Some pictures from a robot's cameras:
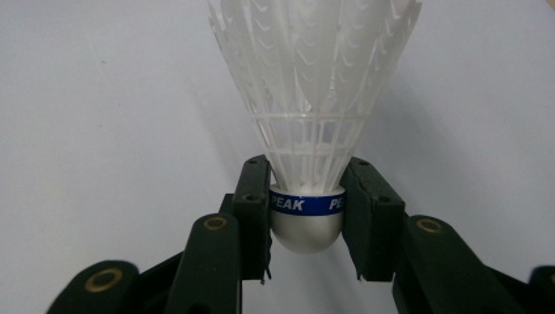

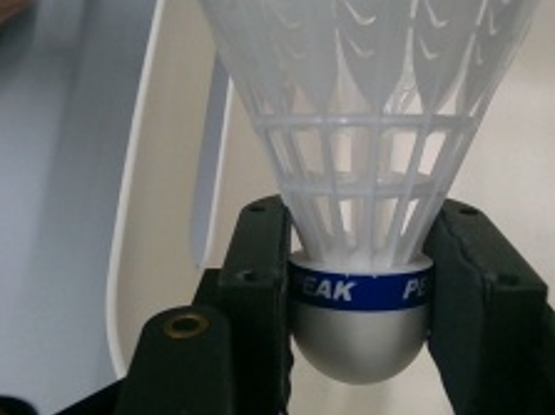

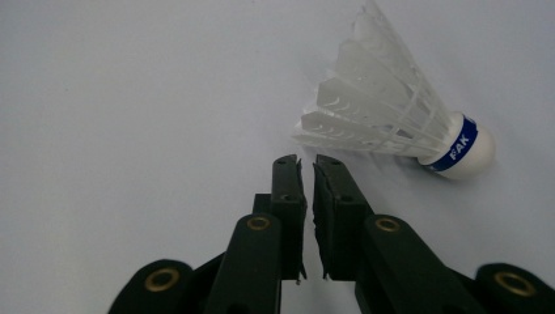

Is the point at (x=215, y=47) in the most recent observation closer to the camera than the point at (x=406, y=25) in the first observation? no
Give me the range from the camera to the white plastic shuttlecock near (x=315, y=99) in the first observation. 7.4 cm
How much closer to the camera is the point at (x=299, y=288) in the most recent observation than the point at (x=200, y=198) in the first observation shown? 2.8 cm
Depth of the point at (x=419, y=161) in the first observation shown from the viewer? 14.8 cm
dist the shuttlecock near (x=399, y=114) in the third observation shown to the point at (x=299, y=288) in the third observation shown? 8.0 cm
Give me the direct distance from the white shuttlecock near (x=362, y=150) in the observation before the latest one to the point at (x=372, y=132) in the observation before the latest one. 0.3 cm
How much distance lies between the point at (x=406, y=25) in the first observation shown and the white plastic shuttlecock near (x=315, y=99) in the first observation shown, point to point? 2.9 cm
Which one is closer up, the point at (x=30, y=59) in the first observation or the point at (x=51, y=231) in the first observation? the point at (x=51, y=231) in the first observation
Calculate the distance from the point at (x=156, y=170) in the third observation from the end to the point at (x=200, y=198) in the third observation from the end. 2.9 cm
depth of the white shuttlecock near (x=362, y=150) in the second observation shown 7.7 cm
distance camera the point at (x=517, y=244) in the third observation 11.3 cm
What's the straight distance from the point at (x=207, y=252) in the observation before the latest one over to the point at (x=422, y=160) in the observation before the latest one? 9.5 cm
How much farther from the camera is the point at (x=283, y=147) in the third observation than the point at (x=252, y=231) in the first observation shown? 6.8 cm
